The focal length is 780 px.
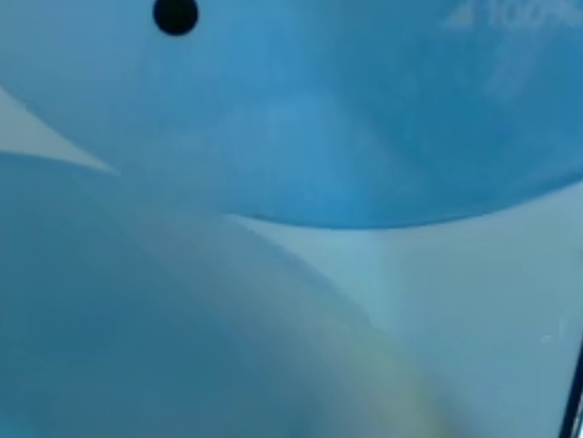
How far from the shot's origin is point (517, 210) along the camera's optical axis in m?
0.066

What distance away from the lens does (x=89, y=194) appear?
6.4 cm

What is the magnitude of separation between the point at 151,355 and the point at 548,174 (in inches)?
1.47

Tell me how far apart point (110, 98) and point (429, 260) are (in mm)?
30

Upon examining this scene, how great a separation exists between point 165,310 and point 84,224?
11 millimetres

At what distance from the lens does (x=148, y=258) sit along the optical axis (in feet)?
0.218

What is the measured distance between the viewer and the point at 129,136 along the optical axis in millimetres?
62

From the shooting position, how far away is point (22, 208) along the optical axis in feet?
0.210

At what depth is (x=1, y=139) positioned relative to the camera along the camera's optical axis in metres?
0.062

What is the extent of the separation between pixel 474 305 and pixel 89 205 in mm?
35

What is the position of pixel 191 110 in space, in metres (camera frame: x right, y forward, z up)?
(-0.008, 0.062, 0.008)

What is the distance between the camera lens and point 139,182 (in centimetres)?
6.4

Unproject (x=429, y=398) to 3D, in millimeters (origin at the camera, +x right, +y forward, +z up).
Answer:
(13, 73, -17)

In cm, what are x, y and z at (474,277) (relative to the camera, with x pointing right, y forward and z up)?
(1.6, 6.8, -0.5)

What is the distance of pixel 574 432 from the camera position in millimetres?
75

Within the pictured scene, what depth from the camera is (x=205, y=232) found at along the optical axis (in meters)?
0.066

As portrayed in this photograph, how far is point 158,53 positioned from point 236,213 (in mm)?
14

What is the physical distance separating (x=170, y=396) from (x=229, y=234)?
0.018 m
